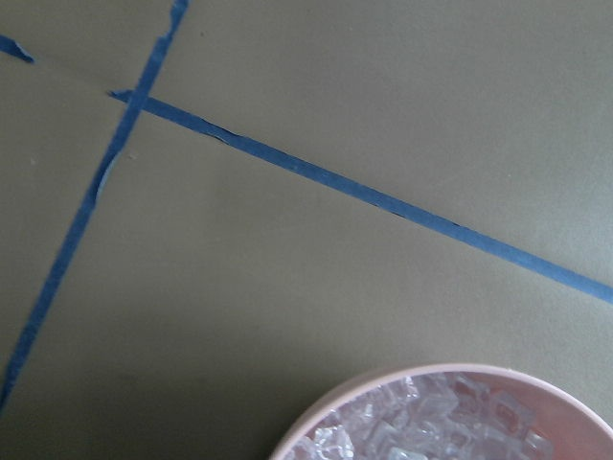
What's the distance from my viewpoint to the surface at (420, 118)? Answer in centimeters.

30.3 cm.

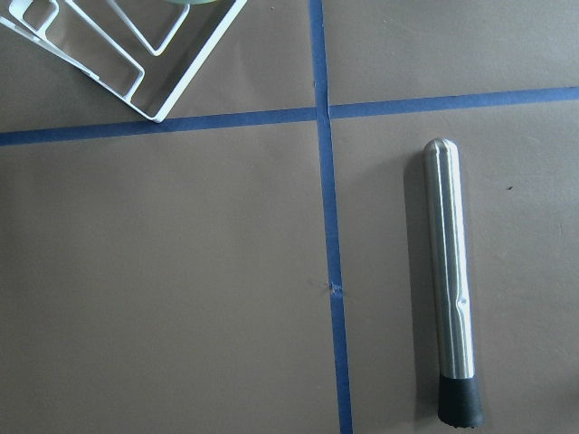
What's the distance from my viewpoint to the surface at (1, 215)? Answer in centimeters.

32.0 cm.

